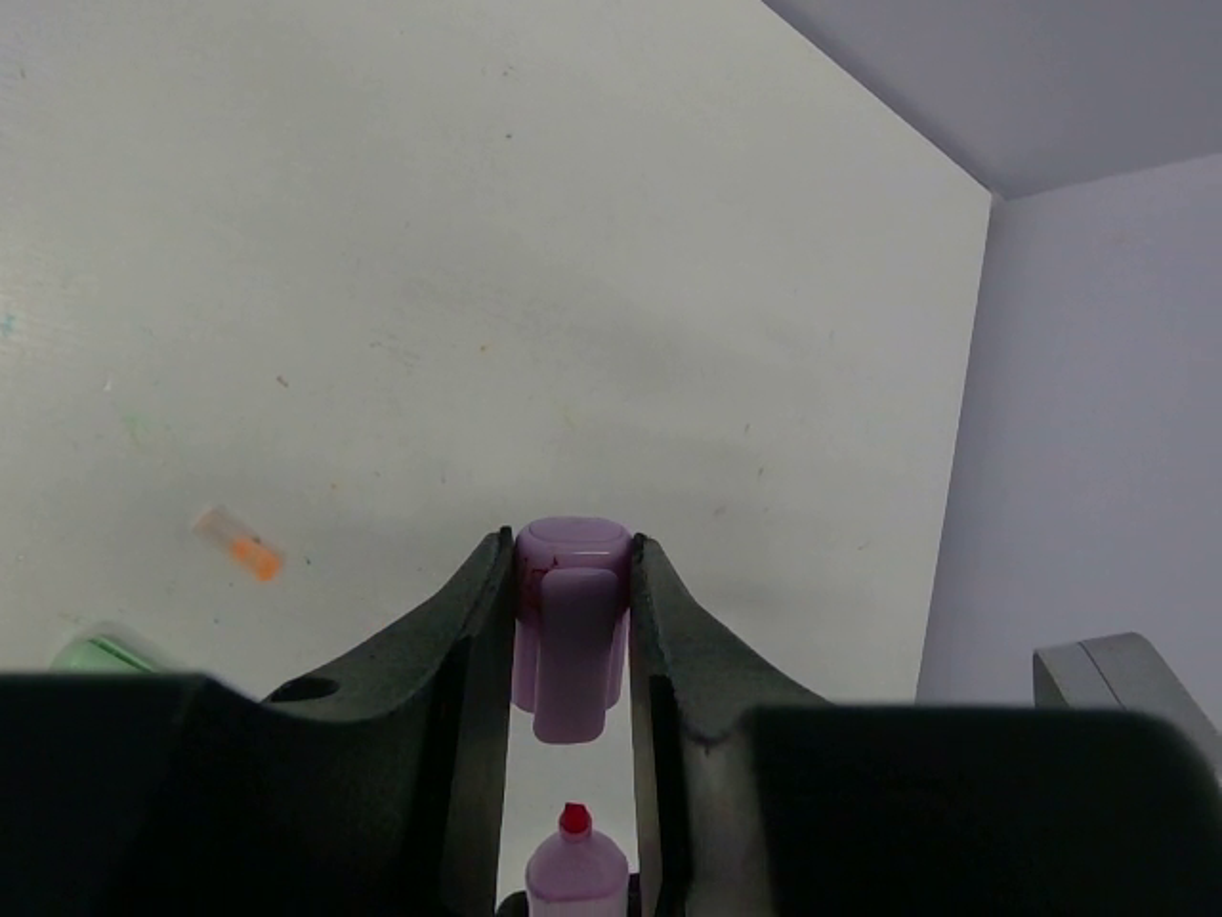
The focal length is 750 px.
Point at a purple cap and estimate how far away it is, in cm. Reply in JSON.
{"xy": [569, 644], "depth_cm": 14.2}
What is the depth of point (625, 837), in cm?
50.1
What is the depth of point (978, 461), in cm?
73.6
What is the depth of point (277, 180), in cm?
34.5
